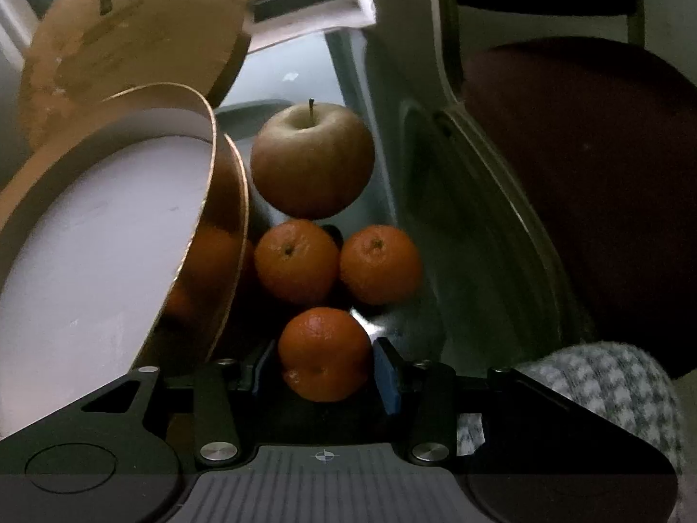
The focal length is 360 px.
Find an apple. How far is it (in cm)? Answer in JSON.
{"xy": [314, 151], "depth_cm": 18.5}
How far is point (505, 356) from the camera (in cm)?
18.1
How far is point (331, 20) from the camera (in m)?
0.435
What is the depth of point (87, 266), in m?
0.252
